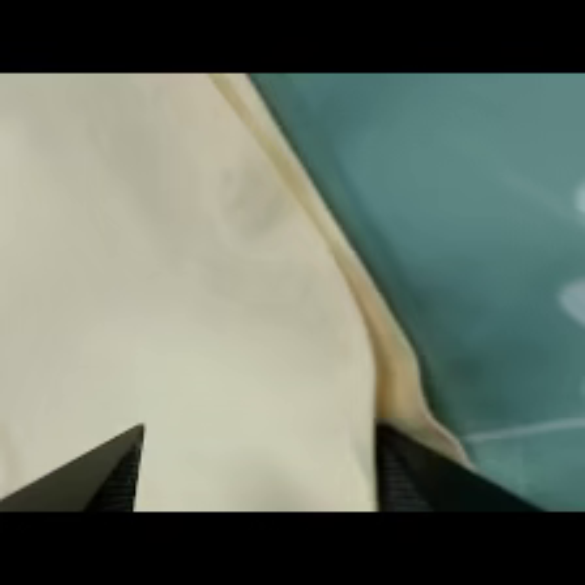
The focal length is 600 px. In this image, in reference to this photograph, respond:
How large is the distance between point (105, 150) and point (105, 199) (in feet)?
0.059

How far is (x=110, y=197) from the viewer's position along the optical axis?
0.208 meters

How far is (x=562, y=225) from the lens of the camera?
132 mm

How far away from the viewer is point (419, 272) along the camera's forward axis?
0.157m

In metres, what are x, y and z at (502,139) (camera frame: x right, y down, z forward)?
(0.054, -0.040, 0.130)

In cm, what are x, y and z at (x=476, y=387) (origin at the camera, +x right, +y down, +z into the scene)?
(6.1, 1.7, 16.5)

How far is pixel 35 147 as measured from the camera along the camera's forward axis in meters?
0.220

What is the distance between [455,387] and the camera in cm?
16.9

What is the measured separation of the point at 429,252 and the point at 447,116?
34mm

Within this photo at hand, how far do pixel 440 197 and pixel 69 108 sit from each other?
127 mm

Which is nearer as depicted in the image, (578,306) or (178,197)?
(578,306)

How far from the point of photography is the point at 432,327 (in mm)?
164

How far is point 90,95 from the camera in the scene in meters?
0.192

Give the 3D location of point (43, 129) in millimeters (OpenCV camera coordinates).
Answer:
(-75, -69, 213)

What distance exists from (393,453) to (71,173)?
0.479ft

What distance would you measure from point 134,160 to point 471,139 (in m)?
0.108

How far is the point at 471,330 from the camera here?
6.19 inches

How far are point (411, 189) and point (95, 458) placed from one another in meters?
0.109

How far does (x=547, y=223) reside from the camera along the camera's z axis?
133 mm
